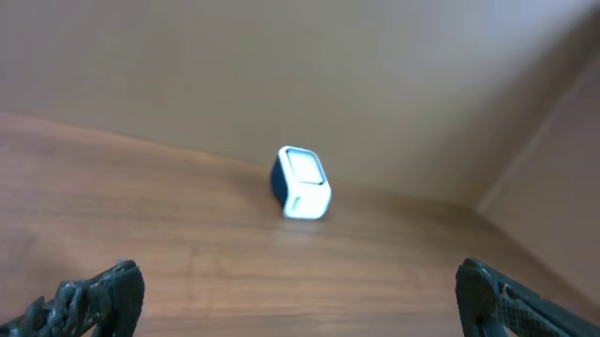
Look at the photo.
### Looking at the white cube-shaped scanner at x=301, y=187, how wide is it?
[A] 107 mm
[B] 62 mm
[A]

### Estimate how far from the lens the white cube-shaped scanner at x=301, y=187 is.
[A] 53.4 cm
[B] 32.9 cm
[A]

